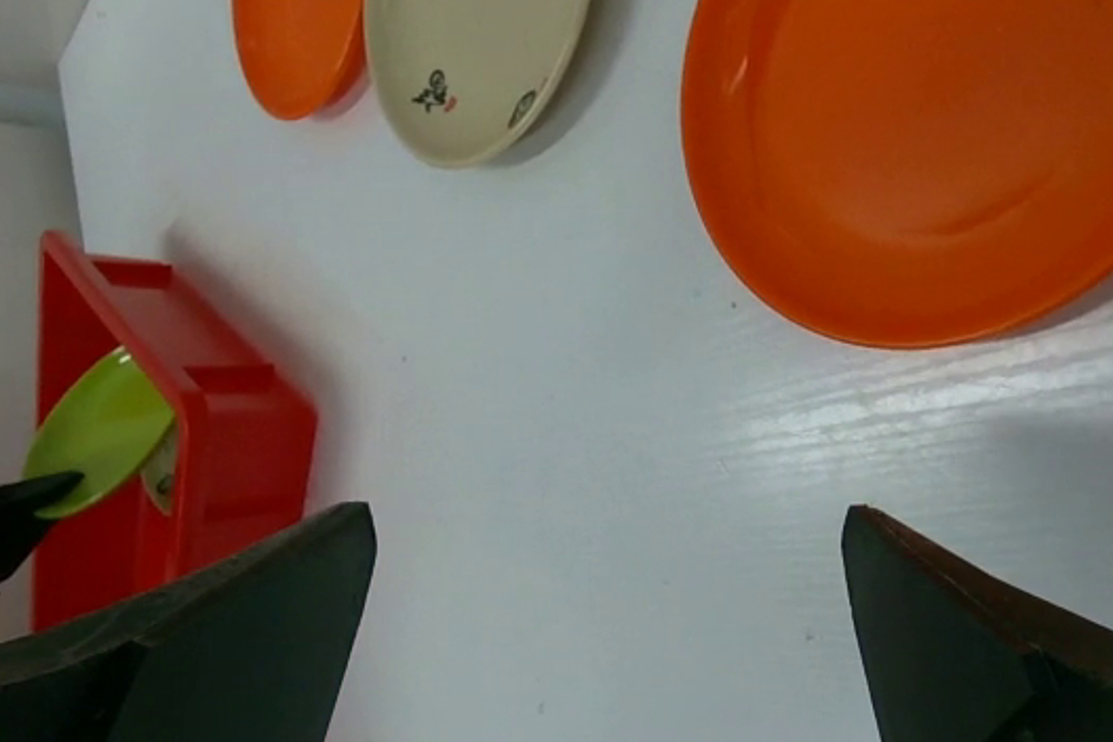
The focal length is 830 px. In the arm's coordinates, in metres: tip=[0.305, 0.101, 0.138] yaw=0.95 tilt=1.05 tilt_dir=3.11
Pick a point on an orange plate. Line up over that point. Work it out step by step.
Orange plate: at (947, 116)
Spot straight below the gripper: (918, 465)
Offset right in the image ≈ 0.009 m
Offset up in the image ≈ 0.095 m
Image right, in the arm's axes = (cos(yaw), sin(yaw)) = (cos(0.95), sin(0.95)) = (0.582, 0.813)
Image up, in the arm's axes = (-sin(yaw), cos(yaw)) = (-0.813, 0.582)
Move = offset right * image right + offset up * image up = 0.009 * (0.582, 0.813) + 0.095 * (-0.813, 0.582) = (-0.072, 0.063) m
Goal = tip + move = (0.305, 0.101) + (-0.072, 0.063) = (0.233, 0.164) m
Length of the move = sqrt((-0.072)^2 + 0.063^2) = 0.096 m
Lined up already (within 0.02 m)? 0.096 >= 0.02, so no
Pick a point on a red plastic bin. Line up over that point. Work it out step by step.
Red plastic bin: at (245, 422)
Spot straight below the gripper: (918, 465)
Offset right in the image ≈ -0.349 m
Offset up in the image ≈ -0.001 m
Image right, in the arm's axes = (cos(yaw), sin(yaw)) = (cos(0.95), sin(0.95)) = (0.582, 0.813)
Image up, in the arm's axes = (-sin(yaw), cos(yaw)) = (-0.813, 0.582)
Move = offset right * image right + offset up * image up = -0.349 * (0.582, 0.813) + (-0.001) * (-0.813, 0.582) = (-0.202, -0.284) m
Goal = tip + move = (0.305, 0.101) + (-0.202, -0.284) = (0.103, -0.183) m
Length of the move = sqrt((-0.202)^2 + (-0.284)^2) = 0.349 m
Lined up already (within 0.02 m)? 0.349 >= 0.02, so no
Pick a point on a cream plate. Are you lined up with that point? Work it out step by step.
Cream plate: at (475, 1)
Spot straight below the gripper: (918, 465)
Offset right in the image ≈ -0.192 m
Offset up in the image ≈ 0.183 m
Image right, in the arm's axes = (cos(yaw), sin(yaw)) = (cos(0.95), sin(0.95)) = (0.582, 0.813)
Image up, in the arm's axes = (-sin(yaw), cos(yaw)) = (-0.813, 0.582)
Move = offset right * image right + offset up * image up = -0.192 * (0.582, 0.813) + 0.183 * (-0.813, 0.582) = (-0.261, -0.050) m
Goal = tip + move = (0.305, 0.101) + (-0.261, -0.050) = (0.044, 0.051) m
Length of the move = sqrt((-0.261)^2 + (-0.050)^2) = 0.266 m
Lined up (within 0.02 m)? 0.266 >= 0.02, so no
